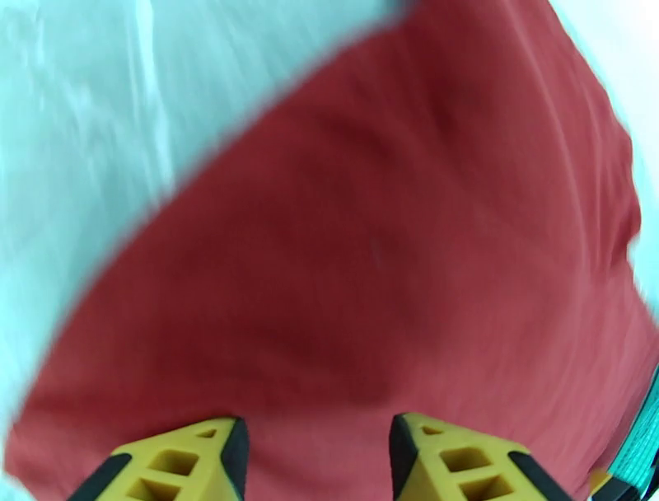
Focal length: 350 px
> Should the hand be moved left or right to match up with the red cloth seen at 371,246?
(A) left (B) right
B
> Tell me whether the jaws would still fall short of the red cloth seen at 371,246 once pushed 0.6 inches along their axis.
(A) Yes (B) No
A
